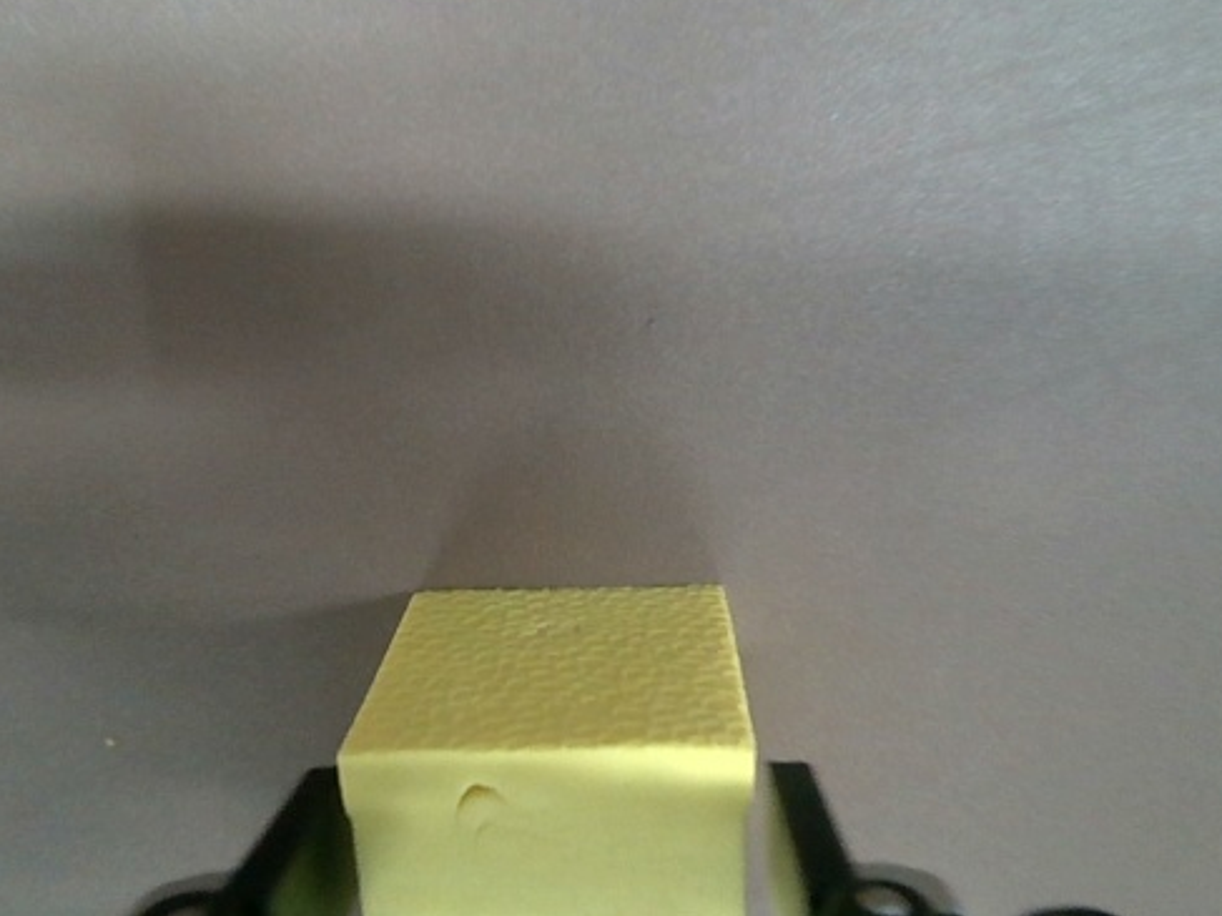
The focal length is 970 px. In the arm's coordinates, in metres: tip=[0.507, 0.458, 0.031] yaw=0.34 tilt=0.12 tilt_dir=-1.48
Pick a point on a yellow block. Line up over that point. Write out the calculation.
Yellow block: pixel (550, 809)
Spot straight below the gripper: (559, 801)
Offset right in the image ≈ 0.002 m
Offset up in the image ≈ 0.016 m
Image right, in the arm's axes = (cos(yaw), sin(yaw)) = (cos(0.34), sin(0.34)) = (0.943, 0.333)
Image up, in the arm's axes = (-sin(yaw), cos(yaw)) = (-0.333, 0.943)
Move = offset right × image right + offset up × image up = 0.002 × (0.943, 0.333) + 0.016 × (-0.333, 0.943) = (-0.003, 0.016) m
New position = tip + move = (0.507, 0.458) + (-0.003, 0.016) = (0.504, 0.474) m
Distance to move = √((-0.003)² + 0.016²) = 0.016 m
Already lined up (within 0.02 m)? 0.016 < 0.02, so yes
